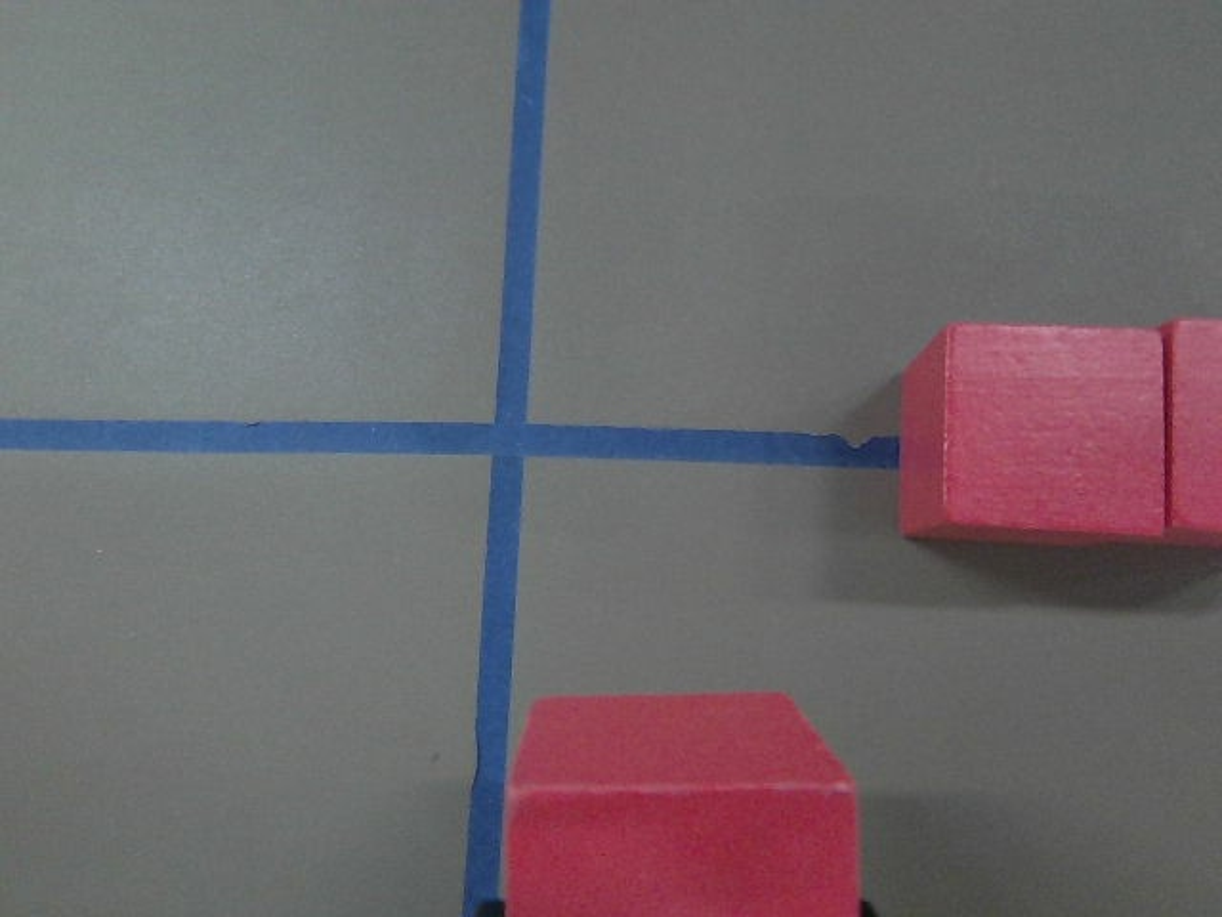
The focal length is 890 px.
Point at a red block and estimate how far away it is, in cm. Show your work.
Pixel: (690, 803)
Edges: (508, 805), (854, 805)
Apparent size = 854 - 508 = 346 px
Real size ≈ 5.0 cm
Depth = focal length · real size / apparent size = 890 · 5.0 / 346 = 12.9 cm
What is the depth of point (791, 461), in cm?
26.4
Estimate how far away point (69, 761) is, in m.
0.272
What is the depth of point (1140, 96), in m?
0.268
